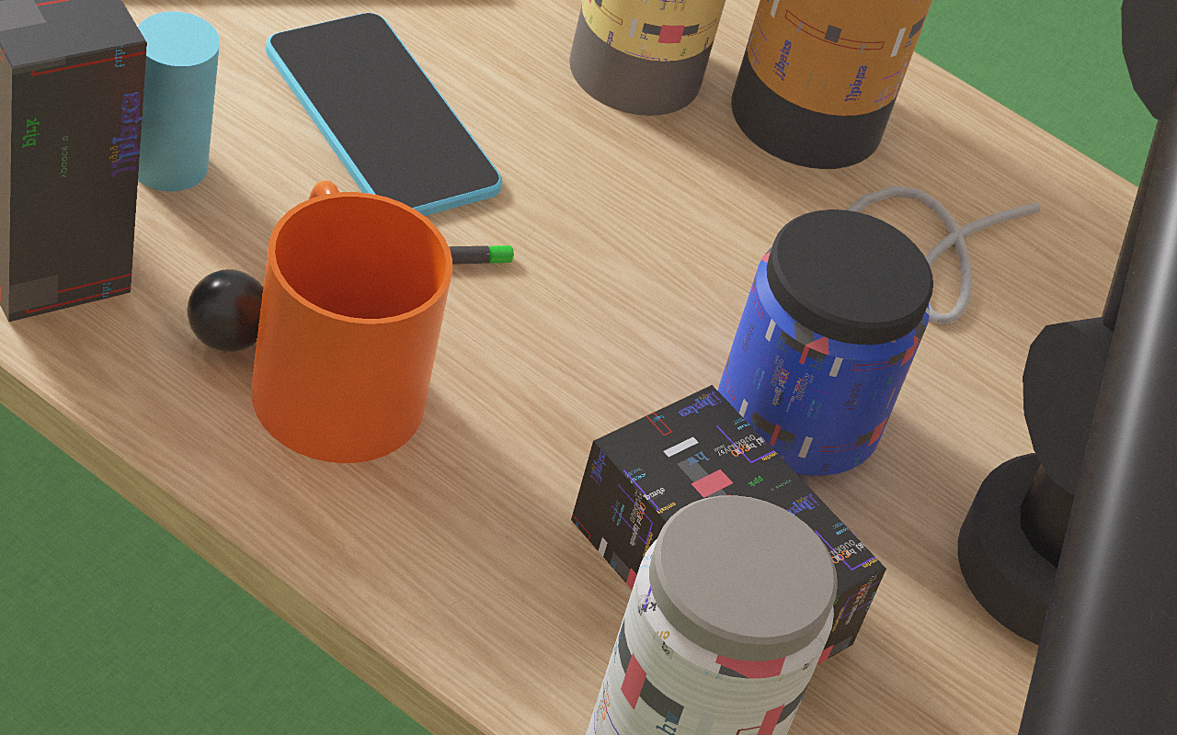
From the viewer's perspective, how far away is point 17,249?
1.135m

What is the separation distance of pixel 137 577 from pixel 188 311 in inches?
35.05

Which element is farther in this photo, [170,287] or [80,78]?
[170,287]

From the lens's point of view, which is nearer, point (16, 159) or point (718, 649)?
point (718, 649)

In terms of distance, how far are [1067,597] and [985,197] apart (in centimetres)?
53.0

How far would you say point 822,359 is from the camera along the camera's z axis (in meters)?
1.130

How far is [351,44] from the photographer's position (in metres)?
1.338

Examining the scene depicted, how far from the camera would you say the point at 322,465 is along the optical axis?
1.144m

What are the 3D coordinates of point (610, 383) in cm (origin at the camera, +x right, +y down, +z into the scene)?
(1.1, 0.8, 121.3)

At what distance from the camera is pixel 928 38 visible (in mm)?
2695

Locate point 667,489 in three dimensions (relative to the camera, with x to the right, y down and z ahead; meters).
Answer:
(0.035, 0.054, 1.094)

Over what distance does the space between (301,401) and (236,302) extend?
0.216 ft

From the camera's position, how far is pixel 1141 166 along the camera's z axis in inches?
102.82

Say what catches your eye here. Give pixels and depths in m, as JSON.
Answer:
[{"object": "jar", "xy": [828, 338], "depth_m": 1.127}, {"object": "mug", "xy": [340, 360], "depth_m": 1.095}]

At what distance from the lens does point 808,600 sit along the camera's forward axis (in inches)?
37.42

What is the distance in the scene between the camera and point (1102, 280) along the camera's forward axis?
4.370 feet

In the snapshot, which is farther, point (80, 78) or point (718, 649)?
point (80, 78)

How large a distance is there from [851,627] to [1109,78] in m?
1.714
